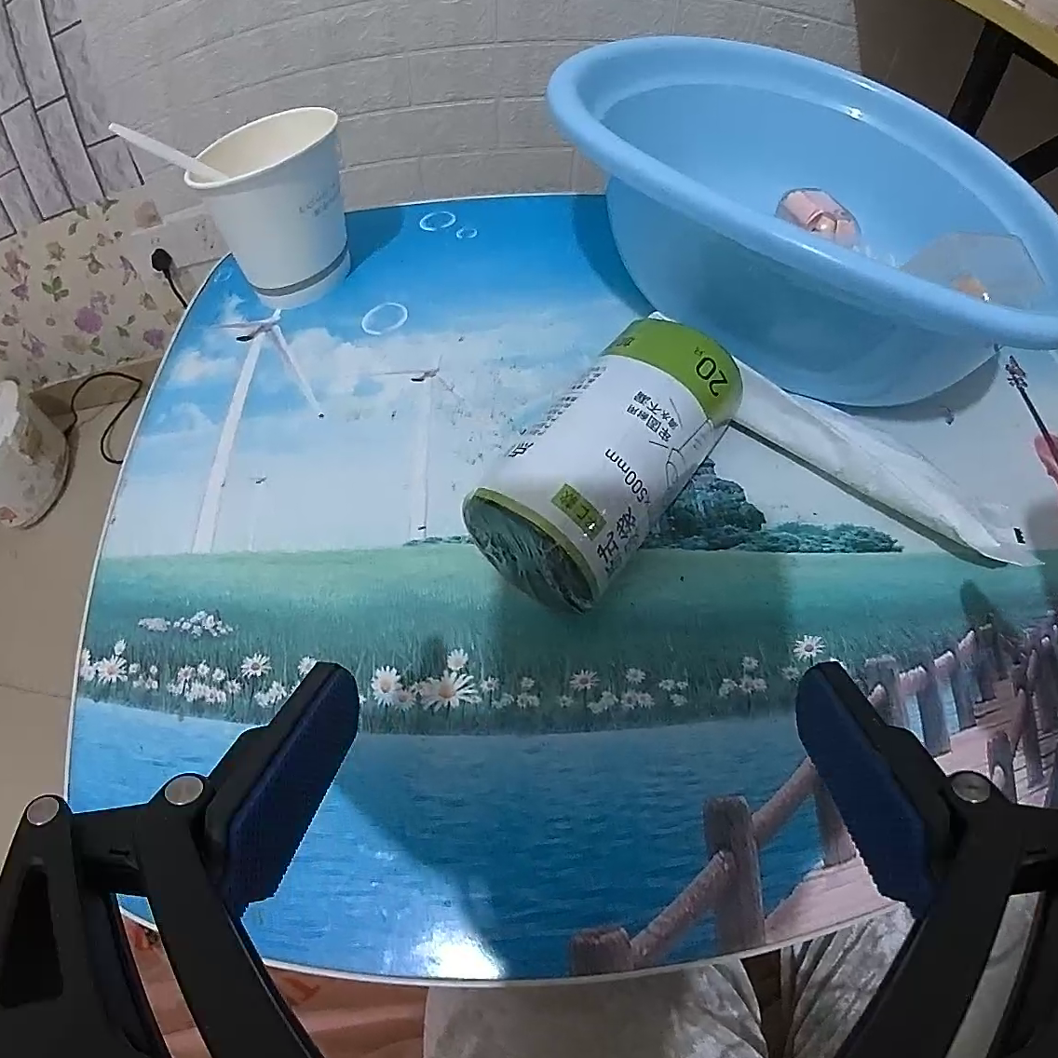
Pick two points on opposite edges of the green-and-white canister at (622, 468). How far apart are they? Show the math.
Actual size ≈ 4.3 cm
Edges: (549, 411), (668, 505)
Apparent size = √((668 − 549)² + (505 − 411)²) = 152 px
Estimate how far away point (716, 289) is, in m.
0.184
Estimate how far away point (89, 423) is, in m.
0.834
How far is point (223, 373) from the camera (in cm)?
22.4
